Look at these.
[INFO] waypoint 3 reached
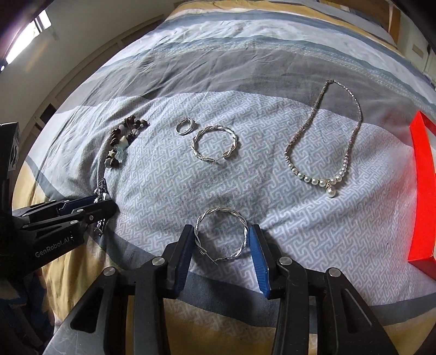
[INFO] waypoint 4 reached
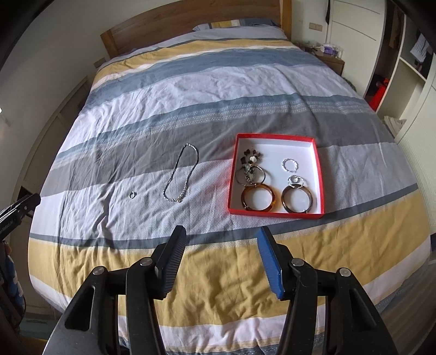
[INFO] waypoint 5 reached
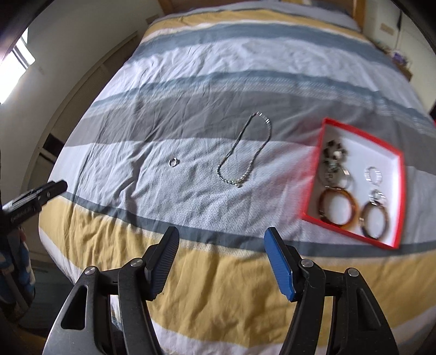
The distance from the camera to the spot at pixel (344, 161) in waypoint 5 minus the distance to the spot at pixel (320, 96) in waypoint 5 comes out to -0.062 metres.
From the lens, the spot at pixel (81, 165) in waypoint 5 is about 0.411 metres away.
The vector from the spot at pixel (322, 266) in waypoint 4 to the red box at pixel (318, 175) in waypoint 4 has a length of 0.203 metres.
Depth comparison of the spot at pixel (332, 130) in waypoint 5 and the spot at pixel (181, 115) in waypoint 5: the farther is the spot at pixel (181, 115) in waypoint 5.
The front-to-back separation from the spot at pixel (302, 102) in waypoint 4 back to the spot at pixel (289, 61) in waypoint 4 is 0.205 metres.
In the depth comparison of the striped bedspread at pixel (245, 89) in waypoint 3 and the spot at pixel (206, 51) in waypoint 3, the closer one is the striped bedspread at pixel (245, 89) in waypoint 3.
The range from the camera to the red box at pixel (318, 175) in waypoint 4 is 0.339 metres.
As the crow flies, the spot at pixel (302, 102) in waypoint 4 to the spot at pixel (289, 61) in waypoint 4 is 0.456 metres.
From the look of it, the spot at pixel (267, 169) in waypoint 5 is 0.288 metres from the camera.
